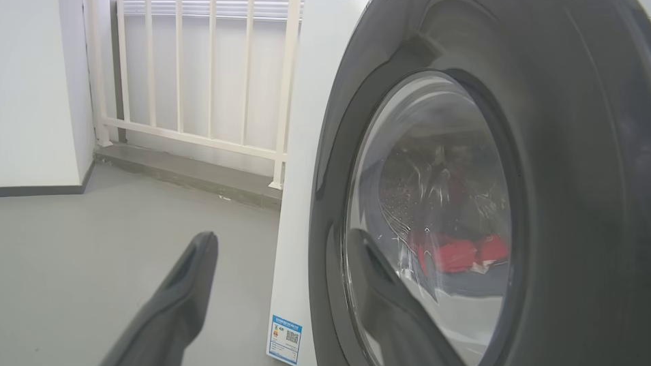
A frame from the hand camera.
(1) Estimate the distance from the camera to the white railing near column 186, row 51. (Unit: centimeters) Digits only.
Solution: 120.8
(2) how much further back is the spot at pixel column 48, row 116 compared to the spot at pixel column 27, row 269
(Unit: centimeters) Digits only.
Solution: 28.2
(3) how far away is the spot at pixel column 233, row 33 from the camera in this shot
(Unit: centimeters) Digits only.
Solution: 113.7
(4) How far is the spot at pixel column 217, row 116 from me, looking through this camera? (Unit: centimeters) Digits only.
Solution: 128.2
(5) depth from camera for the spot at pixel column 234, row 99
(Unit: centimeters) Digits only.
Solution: 123.7
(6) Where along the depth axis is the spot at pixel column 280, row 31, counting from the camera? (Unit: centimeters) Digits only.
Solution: 110.0
